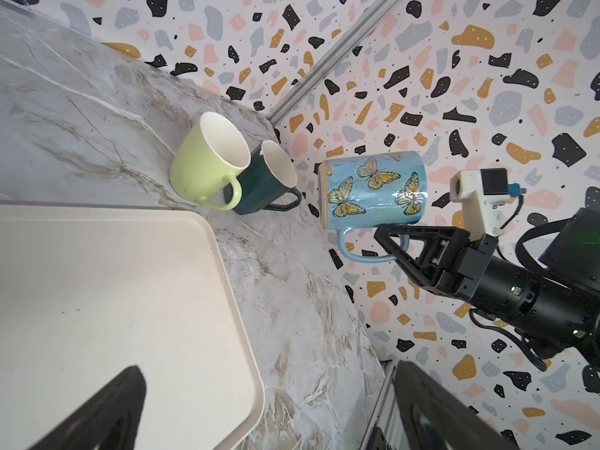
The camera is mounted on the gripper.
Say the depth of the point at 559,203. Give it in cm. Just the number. 55.0
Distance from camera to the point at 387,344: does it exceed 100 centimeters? No.
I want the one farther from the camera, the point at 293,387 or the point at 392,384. point at 392,384
